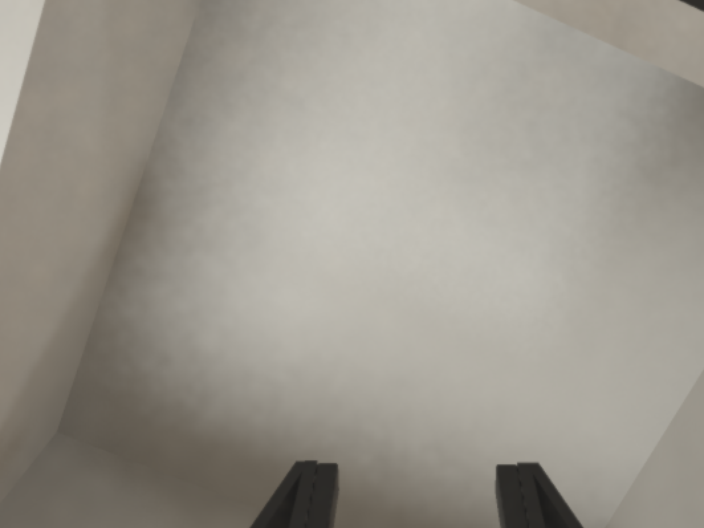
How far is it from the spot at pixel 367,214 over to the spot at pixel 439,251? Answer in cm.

approx. 1.5cm

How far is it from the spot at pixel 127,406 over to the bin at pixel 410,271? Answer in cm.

approx. 6.3cm

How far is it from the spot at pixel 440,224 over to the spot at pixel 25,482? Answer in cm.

approx. 8.9cm

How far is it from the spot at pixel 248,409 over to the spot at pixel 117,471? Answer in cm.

approx. 2.9cm

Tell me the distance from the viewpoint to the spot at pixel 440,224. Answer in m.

approx. 0.151m

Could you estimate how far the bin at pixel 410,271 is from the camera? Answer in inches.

approx. 6.1in

